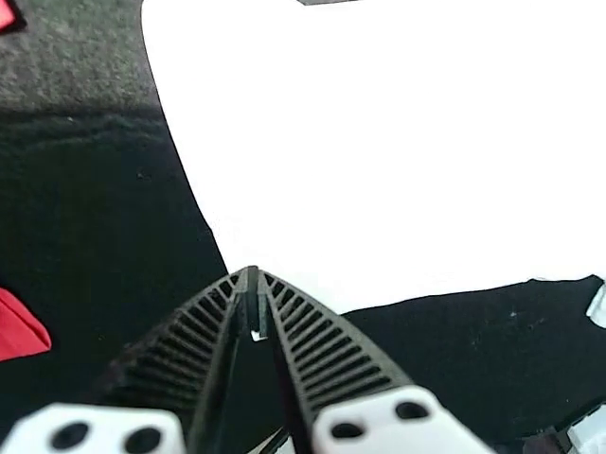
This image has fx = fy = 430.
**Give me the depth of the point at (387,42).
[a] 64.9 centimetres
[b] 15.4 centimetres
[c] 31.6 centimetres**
[b] 15.4 centimetres

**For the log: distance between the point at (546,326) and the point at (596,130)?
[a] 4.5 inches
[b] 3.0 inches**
[a] 4.5 inches

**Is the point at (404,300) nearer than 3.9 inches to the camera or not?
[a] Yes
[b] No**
[b] No

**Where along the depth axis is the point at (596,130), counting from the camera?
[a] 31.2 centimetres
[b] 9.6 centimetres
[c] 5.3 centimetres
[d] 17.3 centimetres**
[d] 17.3 centimetres

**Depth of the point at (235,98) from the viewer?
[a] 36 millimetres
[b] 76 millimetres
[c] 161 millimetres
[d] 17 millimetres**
[c] 161 millimetres

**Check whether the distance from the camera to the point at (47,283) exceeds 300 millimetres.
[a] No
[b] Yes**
[a] No

